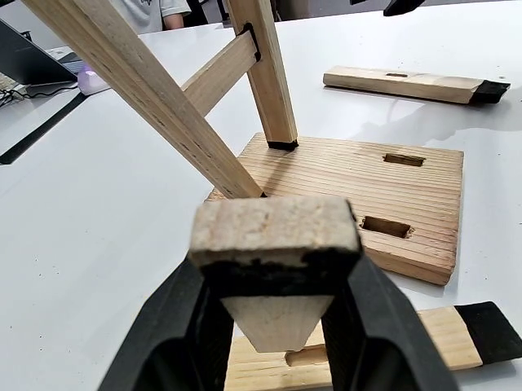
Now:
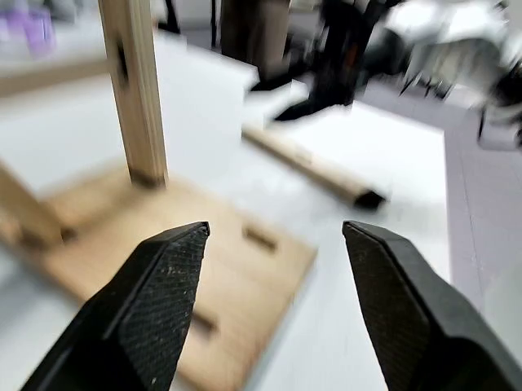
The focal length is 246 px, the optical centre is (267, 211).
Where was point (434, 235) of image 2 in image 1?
out of view
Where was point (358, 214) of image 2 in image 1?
[482, 113]
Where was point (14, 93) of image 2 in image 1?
[218, 96]
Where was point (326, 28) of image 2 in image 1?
out of view
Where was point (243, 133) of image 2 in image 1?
[327, 83]
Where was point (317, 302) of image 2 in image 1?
[479, 195]
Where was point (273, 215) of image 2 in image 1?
[396, 141]
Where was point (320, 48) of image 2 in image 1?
out of view
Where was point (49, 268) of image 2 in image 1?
hidden
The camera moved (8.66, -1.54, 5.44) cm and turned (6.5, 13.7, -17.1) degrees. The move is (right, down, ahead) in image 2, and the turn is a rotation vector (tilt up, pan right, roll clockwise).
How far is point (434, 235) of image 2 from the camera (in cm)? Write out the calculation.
Same point in image 1: out of view, so can't triangulate
Depth ~ 30.1 cm
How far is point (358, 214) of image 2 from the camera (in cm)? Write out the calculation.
Same point in image 1: (482, 113)
Lens distortion: small
With the camera's turn undone = (482, 113) rotated by (-6.5, -13.7, 17.1) degrees = (403, 203)
Parallax in x = 403 - 358 = 45 px
Pixels from centre = 403 - 267 = 136 px
Depth = (focal length * move right - pixels from centre * move ahead) / parallax = (246 * 8.66 - 136 * 5.44) / 45 = (2130.36 - 739.84) / 45 = 1390.52 / 45 = 30.9 cm
